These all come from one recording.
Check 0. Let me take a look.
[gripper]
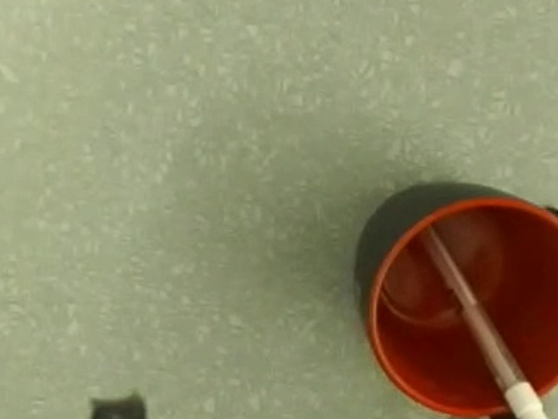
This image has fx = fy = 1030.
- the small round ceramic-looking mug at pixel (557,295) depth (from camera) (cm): 42.5
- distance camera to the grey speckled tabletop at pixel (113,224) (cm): 46.8
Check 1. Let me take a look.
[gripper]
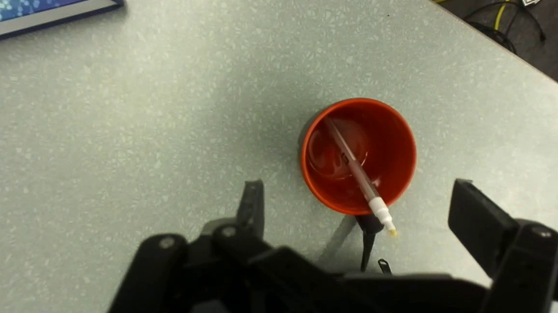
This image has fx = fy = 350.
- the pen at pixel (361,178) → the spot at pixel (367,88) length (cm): 11.0
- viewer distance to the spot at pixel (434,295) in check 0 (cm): 47.7
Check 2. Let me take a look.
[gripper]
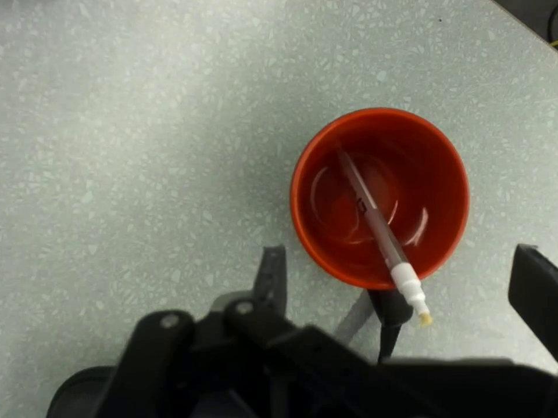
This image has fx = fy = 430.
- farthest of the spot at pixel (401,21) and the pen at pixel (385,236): spot at pixel (401,21)
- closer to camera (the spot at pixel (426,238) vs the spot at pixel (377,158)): spot at pixel (426,238)
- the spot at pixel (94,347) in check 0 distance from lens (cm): 47.8
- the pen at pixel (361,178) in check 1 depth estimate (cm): 27.5
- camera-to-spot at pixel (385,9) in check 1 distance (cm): 33.5
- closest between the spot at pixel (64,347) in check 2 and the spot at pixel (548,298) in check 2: spot at pixel (548,298) in check 2
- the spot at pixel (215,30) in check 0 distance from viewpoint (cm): 45.6
